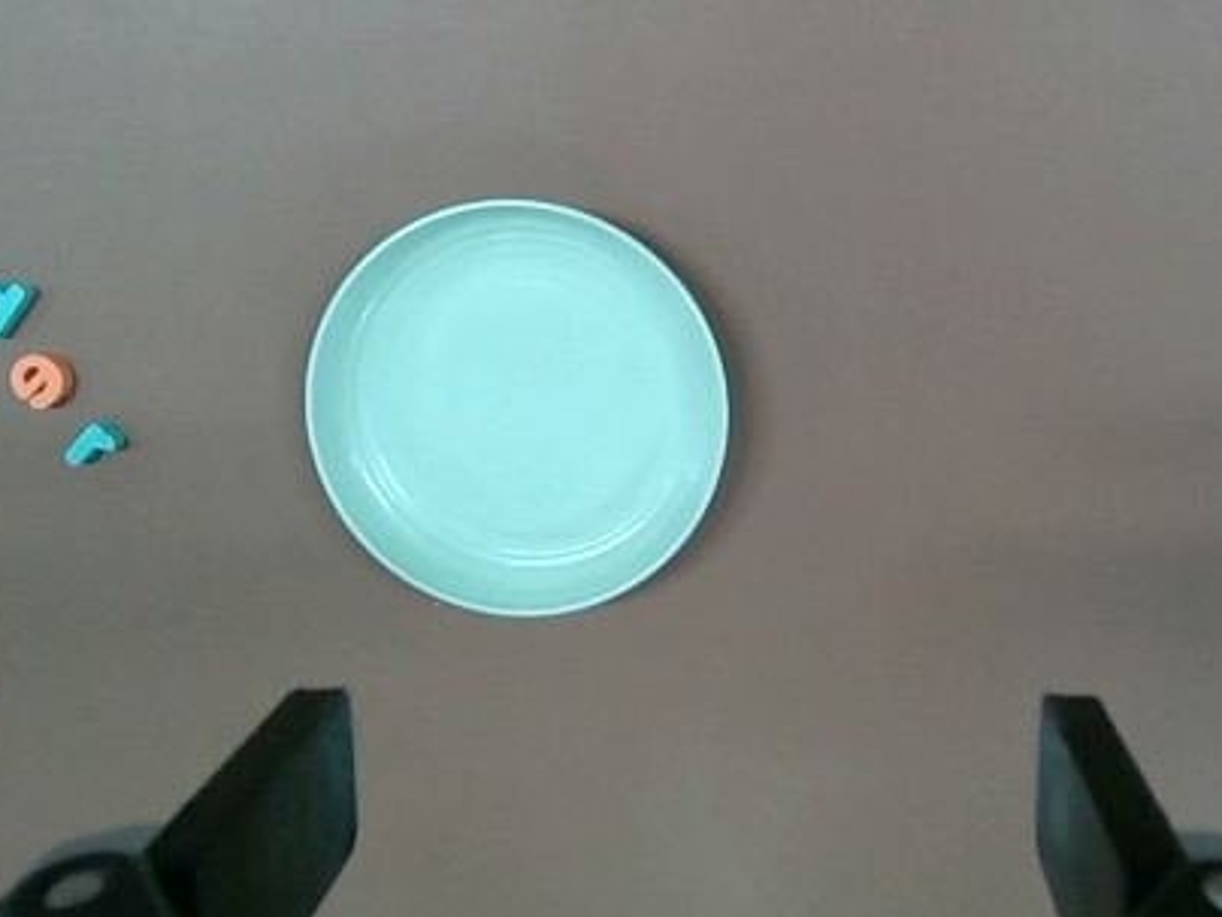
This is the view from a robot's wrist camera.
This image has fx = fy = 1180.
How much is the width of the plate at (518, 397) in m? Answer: 0.198 meters
